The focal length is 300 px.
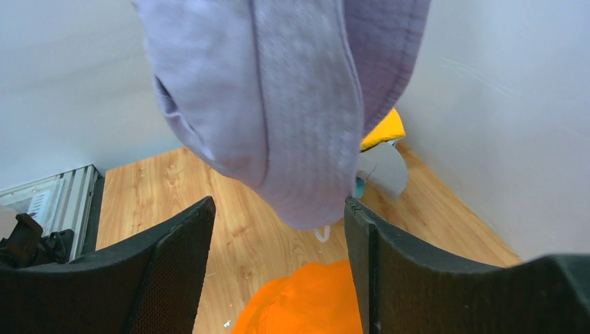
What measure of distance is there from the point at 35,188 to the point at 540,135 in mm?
1031

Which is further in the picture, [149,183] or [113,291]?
[149,183]

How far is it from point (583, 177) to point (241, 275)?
0.50 metres

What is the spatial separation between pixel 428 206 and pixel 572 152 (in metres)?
0.25

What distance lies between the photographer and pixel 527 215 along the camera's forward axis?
446 millimetres

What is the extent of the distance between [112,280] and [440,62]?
0.57 metres

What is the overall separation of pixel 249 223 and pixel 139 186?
304mm

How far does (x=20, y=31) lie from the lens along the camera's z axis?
1.820 feet

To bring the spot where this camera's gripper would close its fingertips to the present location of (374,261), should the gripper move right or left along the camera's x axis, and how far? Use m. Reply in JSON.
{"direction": "right", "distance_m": 0.032}

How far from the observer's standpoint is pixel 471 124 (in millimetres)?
493

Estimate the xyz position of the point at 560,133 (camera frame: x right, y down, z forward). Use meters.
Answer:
(0.329, -0.039, 0.363)

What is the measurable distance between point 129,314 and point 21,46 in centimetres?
74.2

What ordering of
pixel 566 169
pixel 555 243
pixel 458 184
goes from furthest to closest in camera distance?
1. pixel 458 184
2. pixel 555 243
3. pixel 566 169

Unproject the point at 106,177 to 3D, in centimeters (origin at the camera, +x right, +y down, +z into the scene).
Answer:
(-46.4, 3.2, 74.4)

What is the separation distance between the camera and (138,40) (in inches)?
24.72

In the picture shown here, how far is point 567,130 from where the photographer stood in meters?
0.36

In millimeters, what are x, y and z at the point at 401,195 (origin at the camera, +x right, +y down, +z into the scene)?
(221, 61, 601)

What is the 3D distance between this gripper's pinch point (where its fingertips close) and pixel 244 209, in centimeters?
48.8

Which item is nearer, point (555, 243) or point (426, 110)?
point (555, 243)

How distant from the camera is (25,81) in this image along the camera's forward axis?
0.61m

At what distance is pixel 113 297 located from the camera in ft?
0.21

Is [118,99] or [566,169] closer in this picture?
[566,169]

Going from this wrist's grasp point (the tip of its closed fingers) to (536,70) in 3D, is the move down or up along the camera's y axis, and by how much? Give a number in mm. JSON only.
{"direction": "up", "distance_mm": 137}

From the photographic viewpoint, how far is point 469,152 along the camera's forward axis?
51.6cm

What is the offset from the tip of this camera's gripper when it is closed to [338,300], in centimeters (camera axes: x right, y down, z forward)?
(4.3, 8.8, 8.9)

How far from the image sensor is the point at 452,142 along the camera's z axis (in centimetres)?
54.9

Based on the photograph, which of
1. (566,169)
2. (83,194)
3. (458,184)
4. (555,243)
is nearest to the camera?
(566,169)
